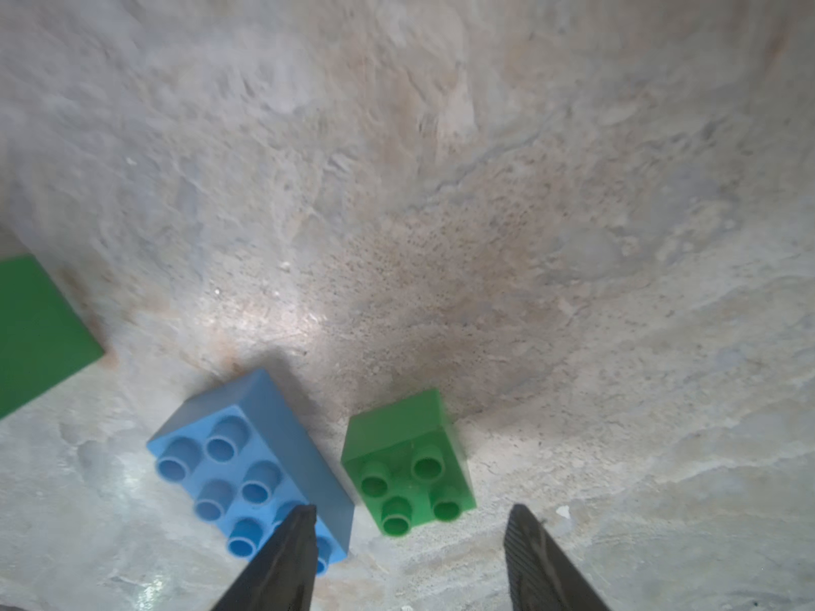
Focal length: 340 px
A cursor meant for the blue brick near (x=231, y=446) was placed on the green brick near (x=404, y=463) by mistake. Which direction, as seen in this photo, corrects it: left or right?
=> left
Should a rope on the blue brick near (x=231, y=446) be pulled rightwards to centre it in the frame?
=> yes
